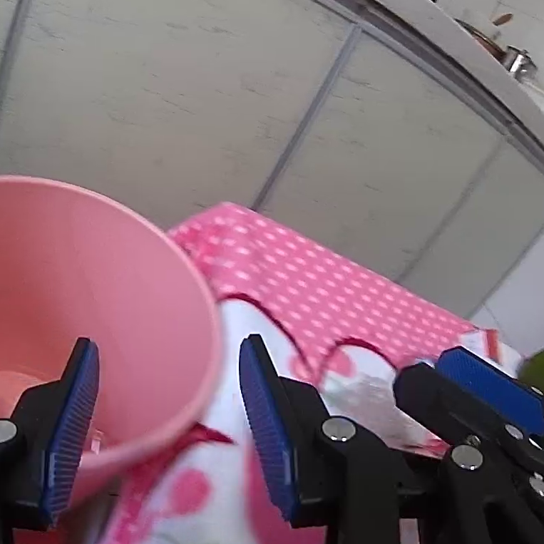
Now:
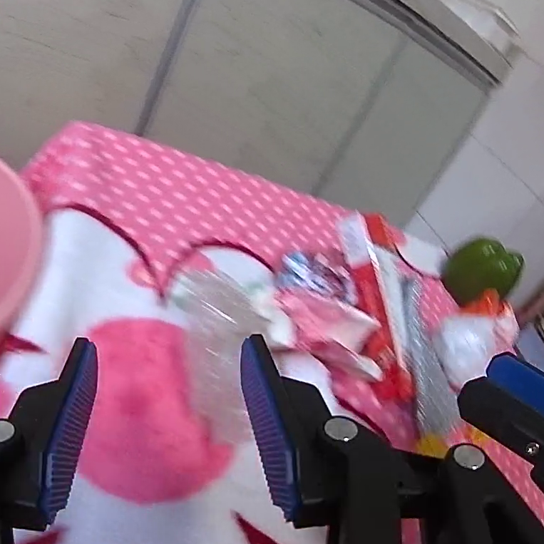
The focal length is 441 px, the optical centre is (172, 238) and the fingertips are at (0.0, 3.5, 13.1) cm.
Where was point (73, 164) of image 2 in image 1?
[233, 250]
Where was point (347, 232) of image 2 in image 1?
[466, 343]
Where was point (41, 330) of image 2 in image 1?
[229, 422]
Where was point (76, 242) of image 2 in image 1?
[241, 330]
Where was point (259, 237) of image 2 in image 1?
[384, 336]
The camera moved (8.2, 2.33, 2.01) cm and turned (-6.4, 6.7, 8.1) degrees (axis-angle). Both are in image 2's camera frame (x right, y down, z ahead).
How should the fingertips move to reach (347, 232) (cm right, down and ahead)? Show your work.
Same point in image 1: (466, 343)
Lens distortion: too large to triangulate
Estimated depth ≈ 29.2 cm
Right of the camera ≈ 12.3 cm
Down from the camera ≈ -0.4 cm
Offset = (right, down, depth) - fingertips = (12.3, -0.4, 29.2) - (0.0, 3.5, 13.1) = (12.3, -3.9, 16.1) cm
Between the fingers? no
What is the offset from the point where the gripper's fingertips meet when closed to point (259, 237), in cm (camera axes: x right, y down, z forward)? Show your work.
Same point in image 1: (384, 336)
Lens distortion: too large to triangulate
Estimated depth ≈ 35.9 cm
Right of the camera ≈ 7.3 cm
Down from the camera ≈ -0.1 cm
Offset = (right, down, depth) - fingertips = (7.3, -0.1, 35.9) - (0.0, 3.5, 13.1) = (7.3, -3.6, 22.8) cm
Between the fingers? no
